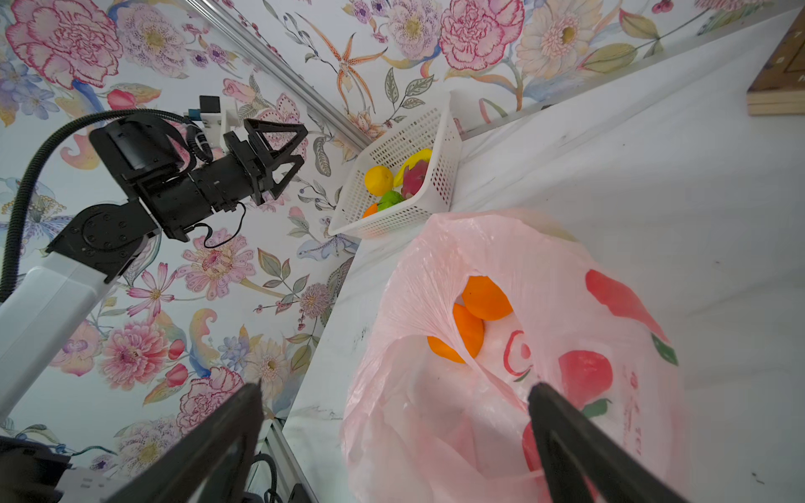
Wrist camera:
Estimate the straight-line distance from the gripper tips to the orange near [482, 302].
Approx. 284 millimeters
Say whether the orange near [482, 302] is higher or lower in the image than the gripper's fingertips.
Higher
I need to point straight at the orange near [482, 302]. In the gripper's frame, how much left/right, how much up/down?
Right by 110 millimeters, then down by 135 millimeters
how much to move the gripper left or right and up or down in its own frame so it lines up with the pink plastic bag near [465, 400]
Right by 90 millimeters, then down by 243 millimeters
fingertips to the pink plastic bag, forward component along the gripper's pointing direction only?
Approx. 175 millimeters
